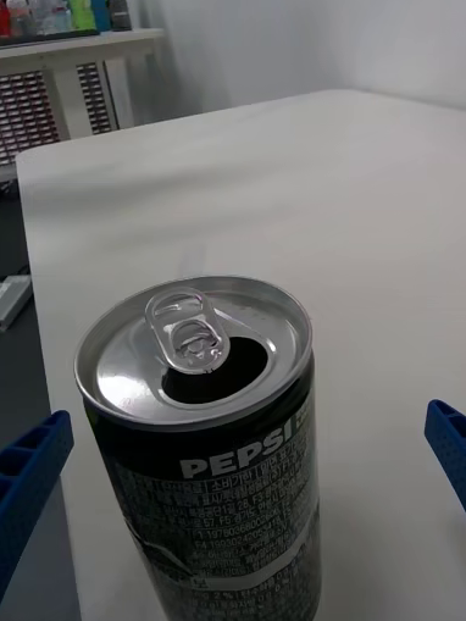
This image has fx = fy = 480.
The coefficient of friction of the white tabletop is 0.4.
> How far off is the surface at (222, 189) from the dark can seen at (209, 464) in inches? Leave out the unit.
16.7
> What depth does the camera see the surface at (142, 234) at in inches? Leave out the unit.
16.3
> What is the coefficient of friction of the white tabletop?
0.4
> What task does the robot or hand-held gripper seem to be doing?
It seems to be lining up its open jaws around a drink container, probably to grasp it.
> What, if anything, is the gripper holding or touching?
The gripper does not appear to be holding or touching anything; its blue fingers are open.
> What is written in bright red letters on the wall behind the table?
There is no red writing on the wall; it is plain and pale.
